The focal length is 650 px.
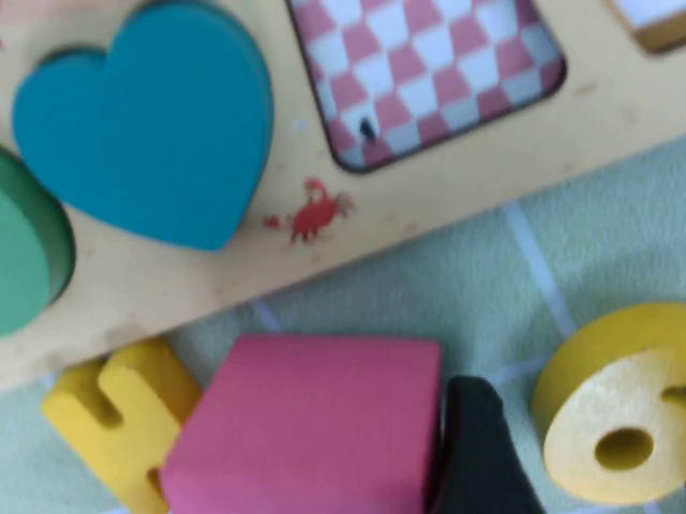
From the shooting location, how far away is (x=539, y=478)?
0.13 m

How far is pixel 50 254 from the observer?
103 mm

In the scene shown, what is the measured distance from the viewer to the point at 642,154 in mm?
98

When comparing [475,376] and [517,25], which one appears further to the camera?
[475,376]

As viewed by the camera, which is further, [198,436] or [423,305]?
[423,305]

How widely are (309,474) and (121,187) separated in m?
0.05

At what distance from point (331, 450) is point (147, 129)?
0.166 ft

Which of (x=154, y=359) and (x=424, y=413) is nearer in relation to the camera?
(x=424, y=413)

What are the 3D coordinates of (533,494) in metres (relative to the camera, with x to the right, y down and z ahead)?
(0.022, 0.028, 0.078)

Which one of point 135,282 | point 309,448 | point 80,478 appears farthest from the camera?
point 80,478

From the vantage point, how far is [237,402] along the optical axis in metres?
0.10

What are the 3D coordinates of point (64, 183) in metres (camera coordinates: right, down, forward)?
(-0.041, -0.012, 0.095)

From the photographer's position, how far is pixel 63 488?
0.14 m

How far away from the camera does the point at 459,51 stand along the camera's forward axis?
0.09 m

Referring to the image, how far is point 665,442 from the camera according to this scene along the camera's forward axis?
11.0 cm

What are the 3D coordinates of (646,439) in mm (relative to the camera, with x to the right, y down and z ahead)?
(52, 30, 112)

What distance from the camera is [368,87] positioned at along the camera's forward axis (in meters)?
0.10

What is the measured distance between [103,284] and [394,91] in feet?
0.19

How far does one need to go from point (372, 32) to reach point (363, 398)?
5.3 centimetres

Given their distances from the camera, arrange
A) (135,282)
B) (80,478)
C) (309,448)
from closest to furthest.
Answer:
1. (309,448)
2. (135,282)
3. (80,478)

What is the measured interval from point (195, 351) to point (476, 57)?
0.07 metres

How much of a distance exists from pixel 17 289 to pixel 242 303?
0.04 metres

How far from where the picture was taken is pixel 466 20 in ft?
0.29
